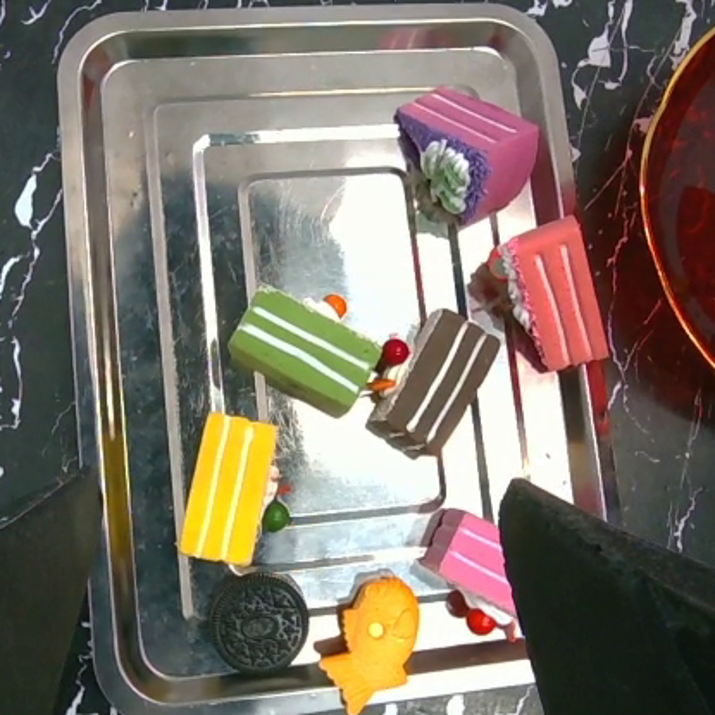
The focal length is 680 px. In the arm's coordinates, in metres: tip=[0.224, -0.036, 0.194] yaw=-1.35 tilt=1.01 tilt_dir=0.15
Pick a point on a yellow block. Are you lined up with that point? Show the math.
Yellow block: at (223, 516)
Going straight down, the gripper lands at: (265, 496)
Offset right in the picture: about -0.018 m
Offset up in the picture: about -0.008 m
Picture right, in the arm's axes = (cos(yaw), sin(yaw)) = (cos(-1.35), sin(-1.35)) = (0.219, -0.976)
Picture up, in the arm's axes = (-sin(yaw), cos(yaw)) = (0.976, 0.219)
Move = offset right * picture right + offset up * picture up = -0.018 * (0.219, -0.976) + (-0.008) * (0.976, 0.219) = (-0.012, 0.016) m
Goal = tip + move = (0.224, -0.036) + (-0.012, 0.016) = (0.212, -0.020) m
Length of the move = sqrt((-0.012)^2 + 0.016^2) = 0.02000 m
Lined up (within 0.02 m)? 0.02000 >= 0.02, so no
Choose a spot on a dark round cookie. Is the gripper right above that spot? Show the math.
Dark round cookie: at (257, 617)
Going straight down, the gripper lands at: (265, 496)
Offset right in the picture: about -0.002 m
Offset up in the picture: about -0.054 m
Picture right, in the arm's axes = (cos(yaw), sin(yaw)) = (cos(-1.35), sin(-1.35)) = (0.219, -0.976)
Picture up, in the arm's axes = (-sin(yaw), cos(yaw)) = (0.976, 0.219)
Move = offset right * picture right + offset up * picture up = -0.002 * (0.219, -0.976) + (-0.054) * (0.976, 0.219) = (-0.053, -0.010) m
Goal = tip + move = (0.224, -0.036) + (-0.053, -0.010) = (0.171, -0.046) m
Length of the move = sqrt((-0.053)^2 + (-0.010)^2) = 0.054 m
Lined up (within 0.02 m)? 0.054 >= 0.02, so no
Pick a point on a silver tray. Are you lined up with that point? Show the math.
Silver tray: at (231, 152)
Going straight down, the gripper lands at: (265, 496)
Offset right in the picture: about -0.018 m
Offset up in the picture: about 0.175 m
Picture right, in the arm's axes = (cos(yaw), sin(yaw)) = (cos(-1.35), sin(-1.35)) = (0.219, -0.976)
Picture up, in the arm's axes = (-sin(yaw), cos(yaw)) = (0.976, 0.219)
Move = offset right * picture right + offset up * picture up = -0.018 * (0.219, -0.976) + 0.175 * (0.976, 0.219) = (0.167, 0.056) m
Goal = tip + move = (0.224, -0.036) + (0.167, 0.056) = (0.391, 0.020) m
Length of the move = sqrt(0.167^2 + 0.056^2) = 0.176 m
Lined up (within 0.02 m)? 0.176 >= 0.02, so no
